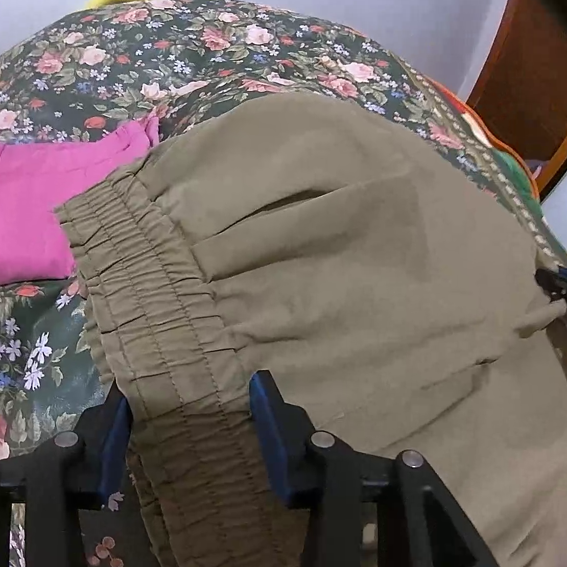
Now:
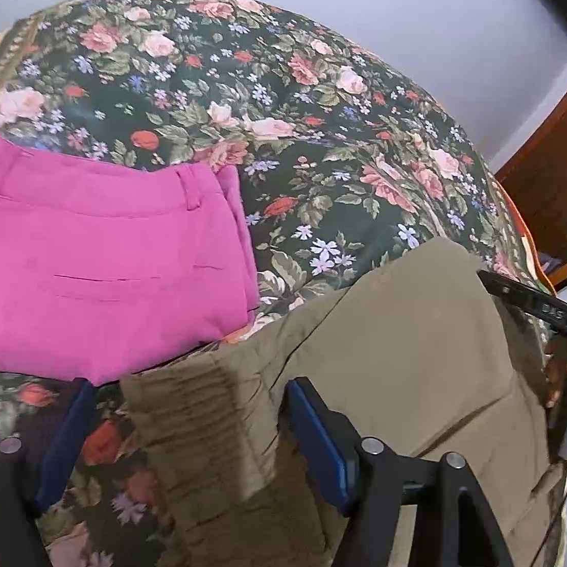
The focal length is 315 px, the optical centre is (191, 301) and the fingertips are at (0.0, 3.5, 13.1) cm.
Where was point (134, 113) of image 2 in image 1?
[84, 107]
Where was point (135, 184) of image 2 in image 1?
[86, 148]
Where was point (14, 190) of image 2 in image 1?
[3, 170]
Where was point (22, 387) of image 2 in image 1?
[18, 288]
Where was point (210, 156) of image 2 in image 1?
[145, 119]
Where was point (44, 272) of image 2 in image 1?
[28, 211]
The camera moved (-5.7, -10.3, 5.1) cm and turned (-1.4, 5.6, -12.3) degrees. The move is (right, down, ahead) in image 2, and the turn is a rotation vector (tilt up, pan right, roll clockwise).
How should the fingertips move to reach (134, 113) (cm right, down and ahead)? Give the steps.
Match in image 1: (84, 107)
Lens distortion: too large to triangulate
Depth by eye ~ 26.7 cm
Right of the camera ~ -5.7 cm
Down from the camera ~ -18.6 cm
Offset = (right, down, depth) - fingertips = (-5.7, -18.6, 26.7) - (0.0, 3.5, 13.1) = (-5.7, -22.1, 13.6) cm
Is that point where the fingertips would close? no
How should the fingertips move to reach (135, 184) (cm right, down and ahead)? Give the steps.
Match in image 1: (86, 148)
Lens distortion: too large to triangulate
Depth by eye ~ 23.5 cm
Right of the camera ~ -4.5 cm
Down from the camera ~ -9.3 cm
Offset = (right, down, depth) - fingertips = (-4.5, -9.3, 23.5) - (0.0, 3.5, 13.1) = (-4.5, -12.8, 10.4) cm
Is that point where the fingertips would close? no
